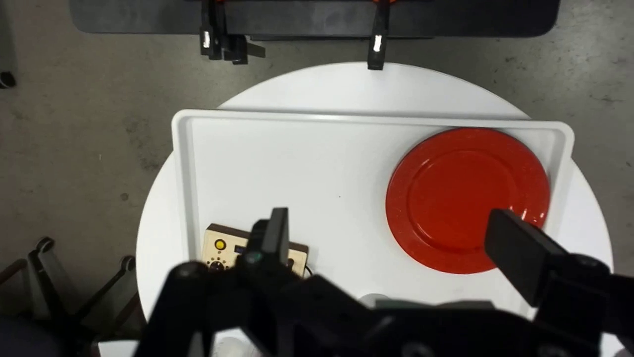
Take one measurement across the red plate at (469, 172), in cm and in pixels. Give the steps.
True span ~ 26.4 cm
Edge pixels: (404, 250), (524, 145)
Apparent span = sqrt((524 - 404)**2 + (250 - 145)**2) = 159 px
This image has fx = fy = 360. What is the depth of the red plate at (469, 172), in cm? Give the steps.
Depth = focal length * true span / apparent span = 360 * 26.4 / 159 = 59.8 cm
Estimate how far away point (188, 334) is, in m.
0.086
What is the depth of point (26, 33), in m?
1.500
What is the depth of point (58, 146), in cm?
163.7
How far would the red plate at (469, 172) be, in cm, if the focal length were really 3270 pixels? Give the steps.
Depth = focal length * true span / apparent span = 3270 * 26.4 / 159 = 542.9 cm
